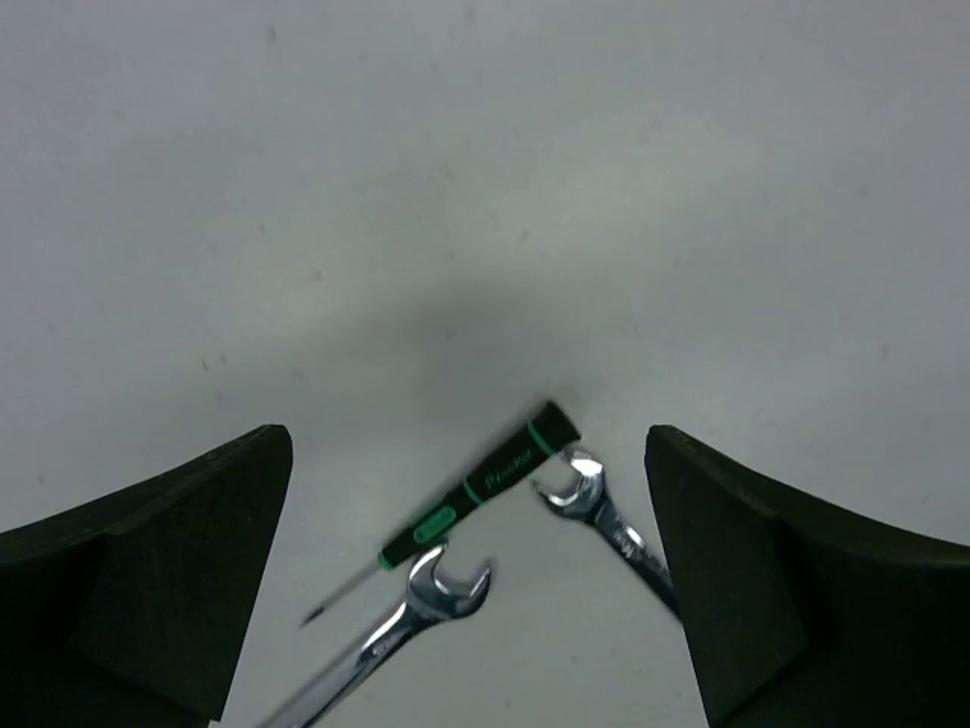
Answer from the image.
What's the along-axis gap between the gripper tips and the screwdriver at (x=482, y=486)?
That'd be 1.2 inches.
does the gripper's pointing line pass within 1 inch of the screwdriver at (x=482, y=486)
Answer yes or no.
no
